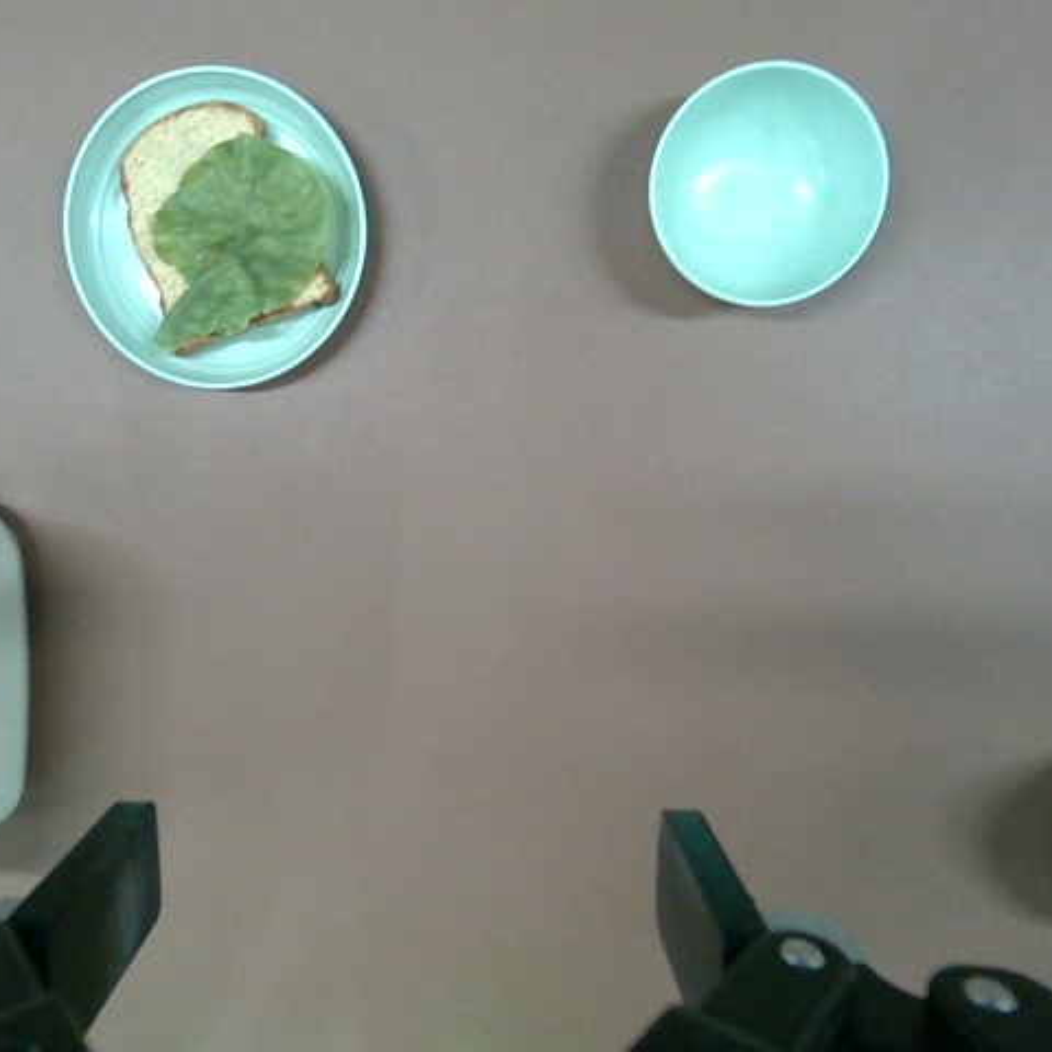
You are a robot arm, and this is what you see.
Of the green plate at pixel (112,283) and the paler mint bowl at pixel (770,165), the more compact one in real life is the paler mint bowl.
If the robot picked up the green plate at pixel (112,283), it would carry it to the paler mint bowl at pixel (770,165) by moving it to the right in the frame.
